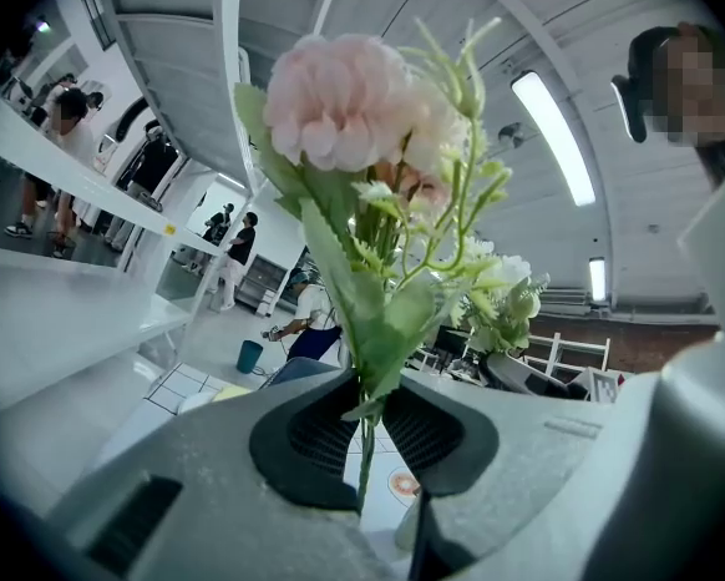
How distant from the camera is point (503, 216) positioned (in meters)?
2.078

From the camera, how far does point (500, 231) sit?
7.798 ft

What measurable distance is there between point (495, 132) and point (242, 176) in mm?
2080

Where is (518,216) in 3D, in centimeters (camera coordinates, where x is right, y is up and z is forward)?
(206.8, 95.6, 192.8)

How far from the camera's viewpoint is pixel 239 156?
0.638 metres

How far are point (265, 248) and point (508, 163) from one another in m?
5.013

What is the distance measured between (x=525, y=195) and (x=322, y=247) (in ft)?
8.685

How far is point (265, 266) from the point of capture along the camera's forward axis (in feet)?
14.674

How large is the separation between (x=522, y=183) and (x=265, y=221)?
16.974ft

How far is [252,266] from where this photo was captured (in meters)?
4.353

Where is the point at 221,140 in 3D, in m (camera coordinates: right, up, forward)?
(-0.620, 0.632, 0.559)

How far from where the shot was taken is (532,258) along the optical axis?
250.2 cm

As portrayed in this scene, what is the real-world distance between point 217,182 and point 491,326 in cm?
606.3

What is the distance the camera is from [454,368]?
3.366 m

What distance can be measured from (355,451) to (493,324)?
379 millimetres

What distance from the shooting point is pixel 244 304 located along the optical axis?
4.300m

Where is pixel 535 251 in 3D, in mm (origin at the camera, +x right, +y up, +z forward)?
(2758, 588, 2313)

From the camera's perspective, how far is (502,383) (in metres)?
0.173
